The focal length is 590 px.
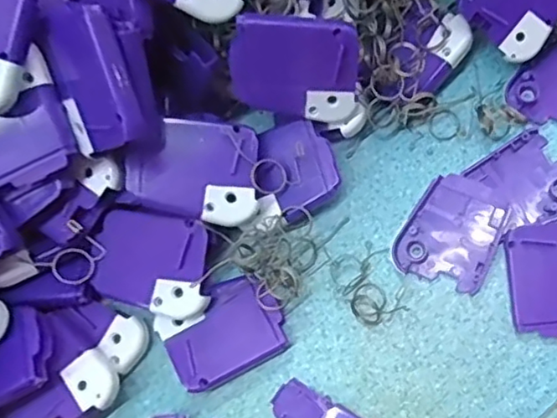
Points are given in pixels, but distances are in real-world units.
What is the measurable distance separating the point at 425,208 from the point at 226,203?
4.16 inches

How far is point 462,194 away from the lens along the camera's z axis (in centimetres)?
31.8

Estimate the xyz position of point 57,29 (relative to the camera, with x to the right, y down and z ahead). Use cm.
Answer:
(-9.0, -7.6, 30.5)

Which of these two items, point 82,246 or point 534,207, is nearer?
point 534,207

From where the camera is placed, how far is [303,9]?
1.073ft

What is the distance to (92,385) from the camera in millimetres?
326

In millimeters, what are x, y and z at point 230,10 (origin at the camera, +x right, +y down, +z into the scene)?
(-17, -90, 300)

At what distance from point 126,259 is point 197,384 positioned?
2.98 inches

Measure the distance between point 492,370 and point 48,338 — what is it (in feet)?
0.74

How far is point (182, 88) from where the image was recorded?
34.8cm

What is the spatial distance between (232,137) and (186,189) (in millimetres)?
35

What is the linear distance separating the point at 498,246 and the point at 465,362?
0.07 metres

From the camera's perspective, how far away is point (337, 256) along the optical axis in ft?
1.10

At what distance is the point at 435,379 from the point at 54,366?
0.19m

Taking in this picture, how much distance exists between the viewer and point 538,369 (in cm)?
28.6

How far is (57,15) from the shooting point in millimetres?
301

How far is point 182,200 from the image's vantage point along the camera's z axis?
12.82 inches

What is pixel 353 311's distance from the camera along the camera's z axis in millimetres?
323

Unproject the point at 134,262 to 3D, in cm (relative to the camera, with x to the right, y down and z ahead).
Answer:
(-7.0, 3.0, 34.1)
